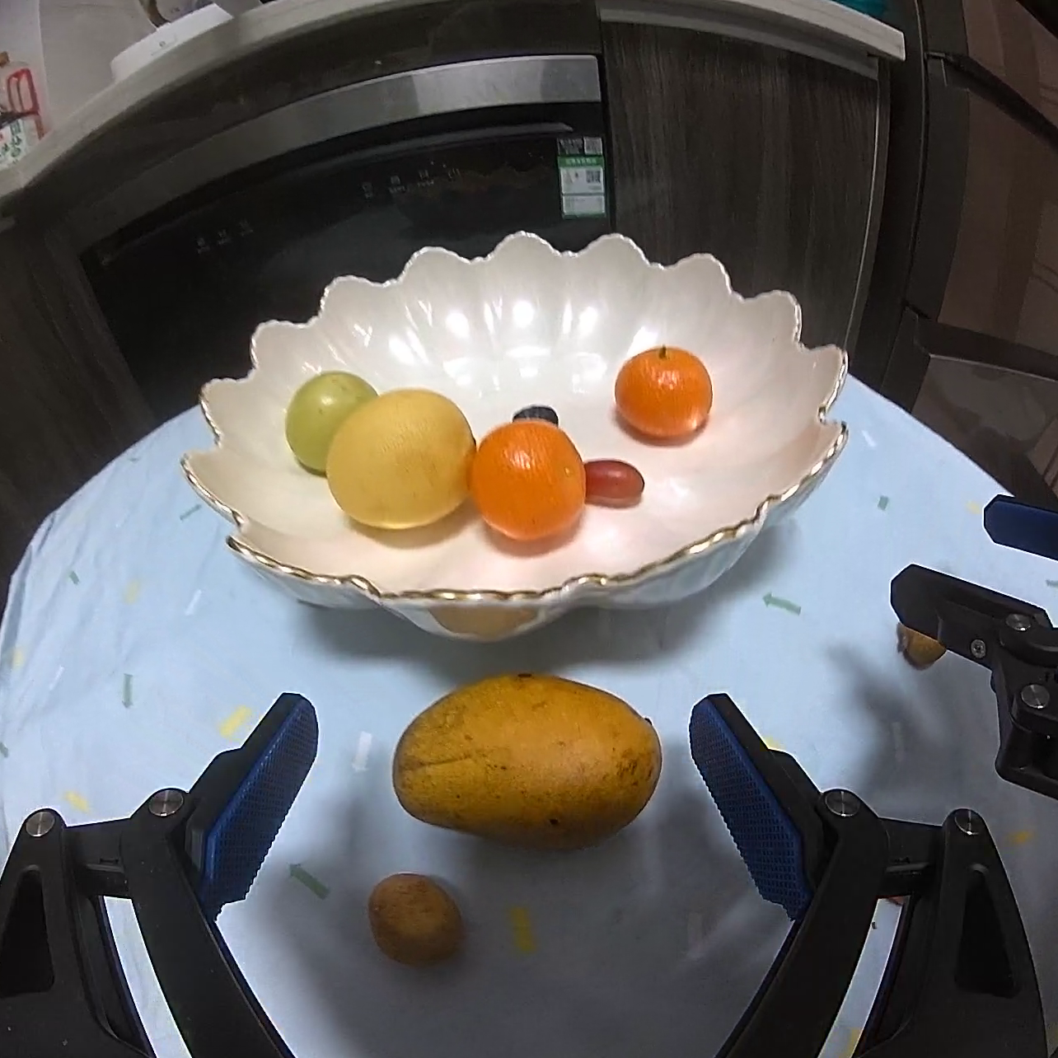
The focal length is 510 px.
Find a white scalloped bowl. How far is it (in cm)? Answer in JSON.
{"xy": [502, 332], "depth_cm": 29.5}
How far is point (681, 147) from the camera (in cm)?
34.3
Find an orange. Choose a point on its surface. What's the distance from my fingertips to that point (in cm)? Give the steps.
Where the fingertips would meet: pixel (501, 694), depth ≈ 13.1 cm
Orange: pixel (525, 481), depth ≈ 17.3 cm
Ahead = object depth - fingertip depth = 17.3 - 13.1 = 4.2 cm
Right of the fingertips ≈ 0.8 cm
Down from the fingertips ≈ -6.2 cm
Straight-line distance = √(ahead² + right² + down²) = √(4.2² + 0.8² + (-6.2)²) = 7.5 cm
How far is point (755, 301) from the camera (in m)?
0.216
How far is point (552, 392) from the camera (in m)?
0.269
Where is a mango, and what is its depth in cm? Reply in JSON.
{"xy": [530, 760], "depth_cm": 11.9}
